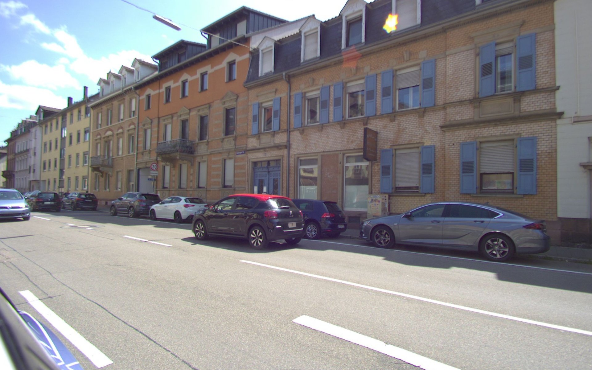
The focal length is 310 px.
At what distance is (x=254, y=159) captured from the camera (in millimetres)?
18101

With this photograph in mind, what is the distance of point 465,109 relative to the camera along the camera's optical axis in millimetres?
11238

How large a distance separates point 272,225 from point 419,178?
23.9 feet

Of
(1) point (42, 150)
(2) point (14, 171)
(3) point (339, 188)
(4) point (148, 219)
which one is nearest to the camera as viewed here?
(3) point (339, 188)

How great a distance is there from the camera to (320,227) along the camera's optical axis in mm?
8210

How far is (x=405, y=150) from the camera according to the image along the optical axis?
504 inches

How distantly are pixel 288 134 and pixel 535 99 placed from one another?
10.4m

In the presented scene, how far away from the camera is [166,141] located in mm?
25005

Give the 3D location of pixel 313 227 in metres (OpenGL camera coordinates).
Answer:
(0.58, -1.11, -8.00)

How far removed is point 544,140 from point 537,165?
30.6 inches

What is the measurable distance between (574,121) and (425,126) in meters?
4.36

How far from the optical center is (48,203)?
72.8ft

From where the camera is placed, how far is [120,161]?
97.7 feet

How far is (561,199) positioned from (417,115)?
540cm

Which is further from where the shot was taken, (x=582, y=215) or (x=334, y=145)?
(x=334, y=145)

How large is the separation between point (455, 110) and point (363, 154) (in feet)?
13.2

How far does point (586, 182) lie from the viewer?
912 centimetres

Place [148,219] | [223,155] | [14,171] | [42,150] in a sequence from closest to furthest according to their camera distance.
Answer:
[148,219] < [223,155] < [42,150] < [14,171]

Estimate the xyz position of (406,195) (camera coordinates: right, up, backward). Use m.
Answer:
(4.68, -0.44, -12.50)

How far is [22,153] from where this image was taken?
181ft

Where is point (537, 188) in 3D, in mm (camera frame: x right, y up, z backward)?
(7841, -155, -9796)

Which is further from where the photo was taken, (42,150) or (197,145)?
(42,150)
